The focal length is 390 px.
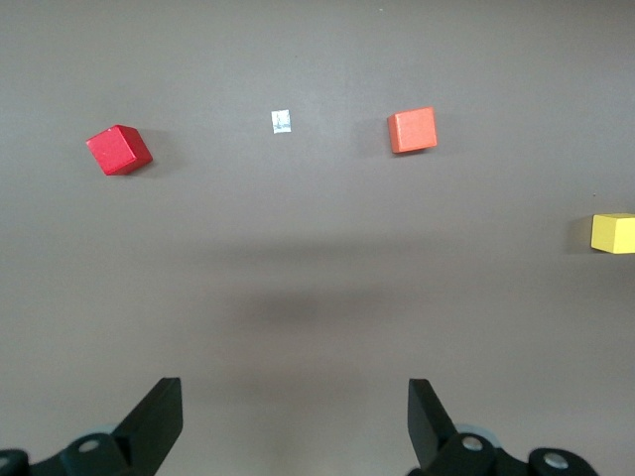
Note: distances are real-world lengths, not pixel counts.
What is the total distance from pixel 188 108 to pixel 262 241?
211 mm

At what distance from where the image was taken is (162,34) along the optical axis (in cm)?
50.8

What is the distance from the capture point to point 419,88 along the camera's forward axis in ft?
1.721

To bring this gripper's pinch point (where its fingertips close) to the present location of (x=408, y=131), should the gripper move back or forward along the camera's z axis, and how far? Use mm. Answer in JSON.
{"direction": "forward", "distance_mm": 322}

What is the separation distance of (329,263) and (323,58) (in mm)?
285

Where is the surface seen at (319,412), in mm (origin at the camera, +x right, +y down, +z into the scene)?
(-1, 275, 621)

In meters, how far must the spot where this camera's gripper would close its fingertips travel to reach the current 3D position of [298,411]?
0.503

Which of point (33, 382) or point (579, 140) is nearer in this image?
point (579, 140)

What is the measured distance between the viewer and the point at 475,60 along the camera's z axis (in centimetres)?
51.8

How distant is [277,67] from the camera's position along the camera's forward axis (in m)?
0.518

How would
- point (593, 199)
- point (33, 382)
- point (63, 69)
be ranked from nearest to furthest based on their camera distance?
point (63, 69) < point (593, 199) < point (33, 382)

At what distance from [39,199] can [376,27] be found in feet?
1.746

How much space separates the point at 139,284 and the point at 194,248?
0.103m

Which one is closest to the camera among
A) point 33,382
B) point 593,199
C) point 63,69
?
point 63,69

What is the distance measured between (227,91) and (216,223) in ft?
0.603

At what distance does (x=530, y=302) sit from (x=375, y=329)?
0.241m

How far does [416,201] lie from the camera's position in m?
0.555

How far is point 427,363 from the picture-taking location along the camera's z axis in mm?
605

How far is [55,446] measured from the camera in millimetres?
628

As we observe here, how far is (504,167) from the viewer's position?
21.52 inches

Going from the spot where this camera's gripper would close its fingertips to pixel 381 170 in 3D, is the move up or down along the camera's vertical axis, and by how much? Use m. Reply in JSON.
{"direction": "up", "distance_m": 0.165}

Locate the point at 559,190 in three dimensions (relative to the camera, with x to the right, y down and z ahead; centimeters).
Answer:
(34.6, -7.5, 55.4)

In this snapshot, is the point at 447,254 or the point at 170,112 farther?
the point at 447,254

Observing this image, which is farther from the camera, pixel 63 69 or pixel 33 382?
pixel 33 382

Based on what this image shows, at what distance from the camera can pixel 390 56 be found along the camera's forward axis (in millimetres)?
516

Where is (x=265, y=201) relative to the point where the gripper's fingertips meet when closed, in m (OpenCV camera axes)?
(-0.069, -0.120, 0.389)

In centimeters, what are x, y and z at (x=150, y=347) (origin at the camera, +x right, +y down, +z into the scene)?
(-26.5, 16.4, 59.5)
